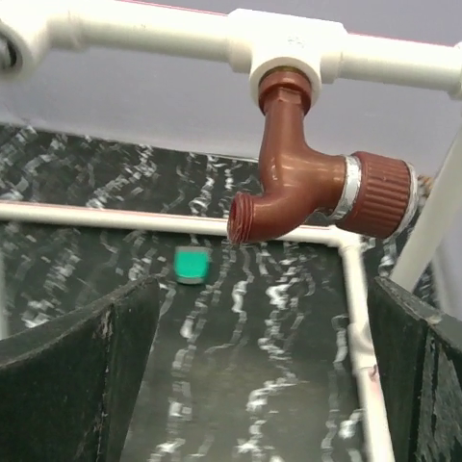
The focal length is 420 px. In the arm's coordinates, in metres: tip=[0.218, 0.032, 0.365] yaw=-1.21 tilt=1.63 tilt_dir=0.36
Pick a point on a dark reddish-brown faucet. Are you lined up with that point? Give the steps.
Dark reddish-brown faucet: at (358, 187)
Spot straight below the gripper: below the image
Gap right in the image ~ 0.038 m
Gap up in the image ~ 0.044 m
Image right, in the arm's axes = (cos(yaw), sin(yaw)) = (cos(-1.21), sin(-1.21)) = (0.353, -0.936)
Image up, in the arm's axes = (-sin(yaw), cos(yaw)) = (0.936, 0.353)
Move = gap right * image right + gap up * image up = 0.038 * (0.353, -0.936) + 0.044 * (0.936, 0.353) = (0.055, -0.020) m
Goal = tip + move = (0.218, 0.032) + (0.055, -0.020) = (0.273, 0.012) m
Distance to move = sqrt(0.055**2 + (-0.020)**2) = 0.059 m
Lined up (within 0.02 m)? 0.059 >= 0.02, so no
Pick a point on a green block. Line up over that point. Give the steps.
Green block: at (191, 255)
Spot straight below the gripper: below the image
Gap right in the image ~ -0.080 m
Gap up in the image ~ 0.291 m
Image right, in the arm's axes = (cos(yaw), sin(yaw)) = (cos(-1.21), sin(-1.21)) = (0.353, -0.936)
Image up, in the arm's axes = (-sin(yaw), cos(yaw)) = (0.936, 0.353)
Move = gap right * image right + gap up * image up = -0.080 * (0.353, -0.936) + 0.291 * (0.936, 0.353) = (0.244, 0.178) m
Goal = tip + move = (0.218, 0.032) + (0.244, 0.178) = (0.462, 0.210) m
Distance to move = sqrt(0.244**2 + 0.178**2) = 0.302 m
Lined up to begin with (within 0.02 m)? 0.302 >= 0.02, so no
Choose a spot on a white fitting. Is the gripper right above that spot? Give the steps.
White fitting: at (275, 40)
Spot straight below the gripper: below the image
Gap right in the image ~ 0.002 m
Gap up in the image ~ 0.127 m
Image right, in the arm's axes = (cos(yaw), sin(yaw)) = (cos(-1.21), sin(-1.21)) = (0.353, -0.936)
Image up, in the arm's axes = (-sin(yaw), cos(yaw)) = (0.936, 0.353)
Move = gap right * image right + gap up * image up = 0.002 * (0.353, -0.936) + 0.127 * (0.936, 0.353) = (0.120, 0.043) m
Goal = tip + move = (0.218, 0.032) + (0.120, 0.043) = (0.338, 0.075) m
Distance to move = sqrt(0.120**2 + 0.043**2) = 0.127 m
Lined up (within 0.02 m)? 0.127 >= 0.02, so no
